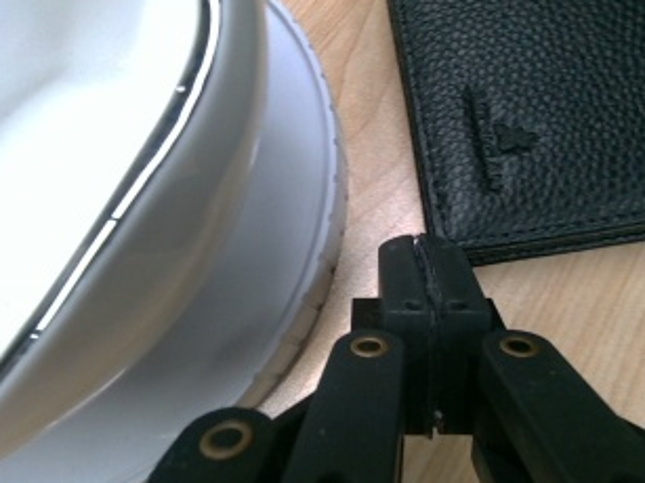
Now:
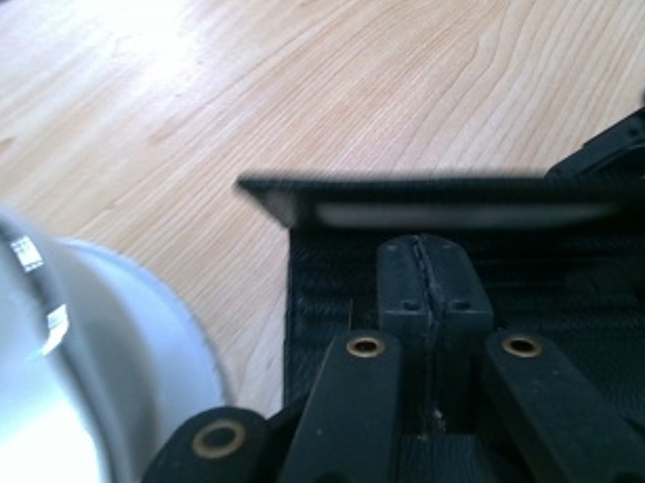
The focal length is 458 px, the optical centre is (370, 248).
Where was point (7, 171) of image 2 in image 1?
out of view
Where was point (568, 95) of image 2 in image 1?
out of view
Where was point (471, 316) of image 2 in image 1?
on the gripper
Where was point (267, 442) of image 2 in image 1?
on the gripper
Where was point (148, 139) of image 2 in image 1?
out of view
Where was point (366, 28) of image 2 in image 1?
out of view
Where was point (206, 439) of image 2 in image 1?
on the gripper
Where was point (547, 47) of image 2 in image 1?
out of view
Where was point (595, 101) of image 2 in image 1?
out of view
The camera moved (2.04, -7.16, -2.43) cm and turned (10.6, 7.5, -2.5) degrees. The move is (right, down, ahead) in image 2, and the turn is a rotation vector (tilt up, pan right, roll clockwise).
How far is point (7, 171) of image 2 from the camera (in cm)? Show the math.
Same point in image 1: out of view, so can't triangulate
Estimated depth: about 19.7 cm
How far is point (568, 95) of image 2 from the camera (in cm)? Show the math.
Same point in image 1: out of view, so can't triangulate
Estimated depth: about 23.5 cm
